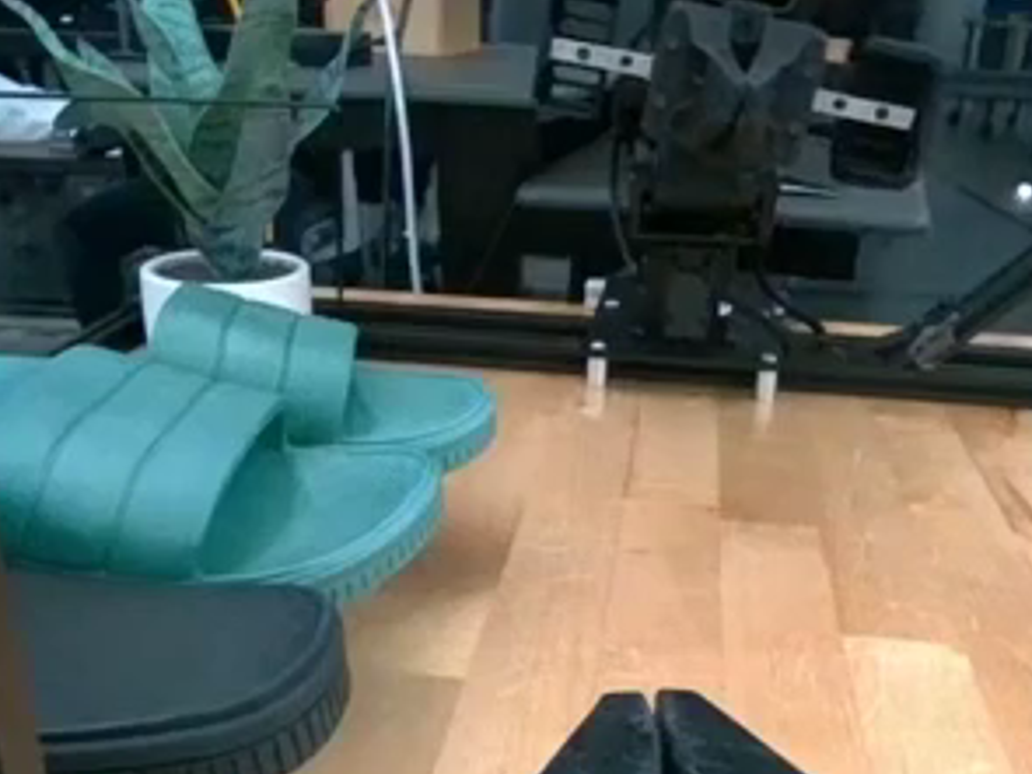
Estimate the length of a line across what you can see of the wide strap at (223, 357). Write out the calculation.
Physical span: about 7.1 cm
Opposite edges: (153, 339), (346, 389)
Apparent span = sqrt((346 - 153)^2 + (389 - 339)^2) = 199 px
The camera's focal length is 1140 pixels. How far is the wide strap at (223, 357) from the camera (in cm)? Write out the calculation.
Distance = focal length * physical span / apparent span = 1140 * 7.1 / 199 = 40.7 cm
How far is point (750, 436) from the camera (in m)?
0.666
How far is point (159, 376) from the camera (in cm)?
38.5
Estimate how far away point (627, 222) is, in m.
0.713
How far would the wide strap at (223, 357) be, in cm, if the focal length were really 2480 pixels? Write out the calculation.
Distance = focal length * physical span / apparent span = 2480 * 7.1 / 199 = 88.5 cm
